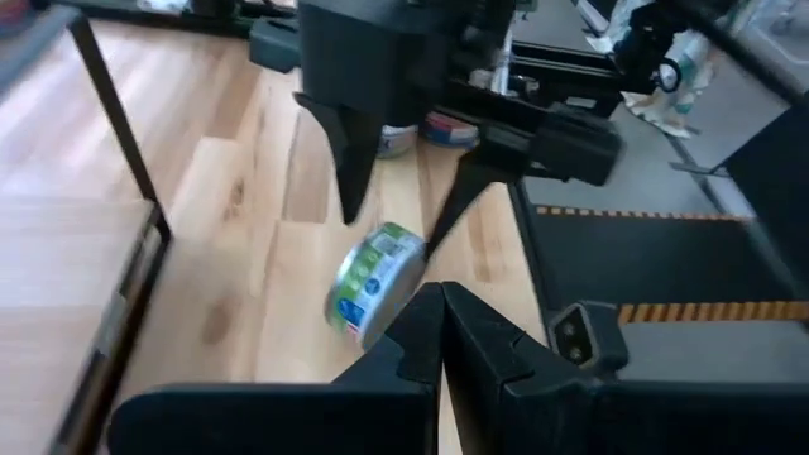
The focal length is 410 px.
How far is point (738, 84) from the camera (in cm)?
261.5
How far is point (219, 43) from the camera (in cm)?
51.8
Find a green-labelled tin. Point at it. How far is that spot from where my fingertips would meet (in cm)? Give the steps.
Where the fingertips would meet: pixel (445, 303), depth: about 11.0 cm
Green-labelled tin: pixel (381, 272), depth: about 24.9 cm
Forward = object depth - fingertip depth = 24.9 - 11.0 = 13.9 cm
Right of the fingertips: about -2.6 cm
Down from the fingertips: about 0.6 cm
Distance = sqrt(forward^2 + right^2 + down^2) = sqrt(13.9^2 + (-2.6)^2 + 0.6^2) = 14.2 cm
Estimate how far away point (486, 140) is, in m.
0.19
